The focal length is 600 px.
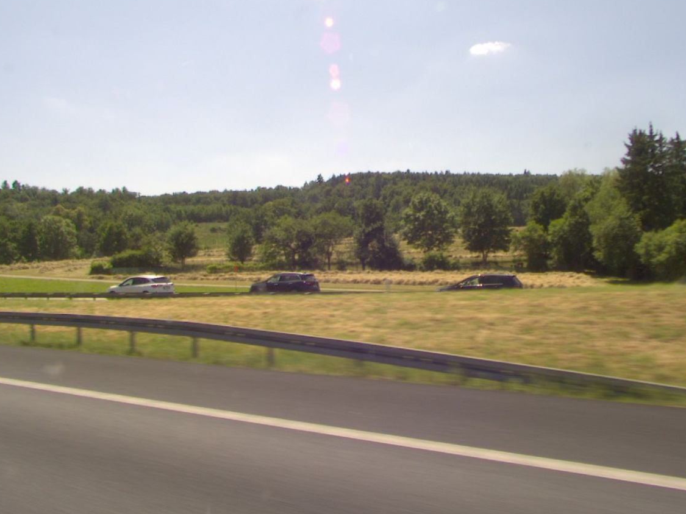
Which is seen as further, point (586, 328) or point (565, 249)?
point (565, 249)

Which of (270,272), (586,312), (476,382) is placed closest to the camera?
(476,382)

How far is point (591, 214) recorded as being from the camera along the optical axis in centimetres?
6982

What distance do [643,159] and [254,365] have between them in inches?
2570

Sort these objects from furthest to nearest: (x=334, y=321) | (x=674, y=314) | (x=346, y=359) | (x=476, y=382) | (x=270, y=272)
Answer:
(x=270, y=272), (x=334, y=321), (x=674, y=314), (x=346, y=359), (x=476, y=382)

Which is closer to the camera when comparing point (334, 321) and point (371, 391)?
point (371, 391)

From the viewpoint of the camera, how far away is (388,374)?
1018 centimetres

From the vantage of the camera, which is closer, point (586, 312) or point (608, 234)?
point (586, 312)

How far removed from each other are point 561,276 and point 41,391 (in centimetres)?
7160

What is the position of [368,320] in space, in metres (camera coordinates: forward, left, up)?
(15.56, -0.67, -1.61)

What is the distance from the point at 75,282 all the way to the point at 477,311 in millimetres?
65908

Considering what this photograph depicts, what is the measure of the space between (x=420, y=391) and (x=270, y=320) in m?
9.00

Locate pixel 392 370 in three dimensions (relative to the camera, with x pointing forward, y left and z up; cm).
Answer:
(1019, -85, -188)

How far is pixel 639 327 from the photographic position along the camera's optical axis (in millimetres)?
12278

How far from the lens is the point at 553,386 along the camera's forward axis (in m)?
8.37

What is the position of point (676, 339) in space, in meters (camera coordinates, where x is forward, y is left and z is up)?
(11.57, -6.54, -1.57)

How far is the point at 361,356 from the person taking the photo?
1029cm

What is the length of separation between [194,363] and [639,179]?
219 feet

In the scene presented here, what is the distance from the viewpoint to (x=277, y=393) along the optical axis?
8195mm

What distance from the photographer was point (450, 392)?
830 cm

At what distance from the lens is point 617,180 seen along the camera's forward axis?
69286 millimetres

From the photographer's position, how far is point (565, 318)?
1345 centimetres

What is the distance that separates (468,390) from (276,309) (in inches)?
419
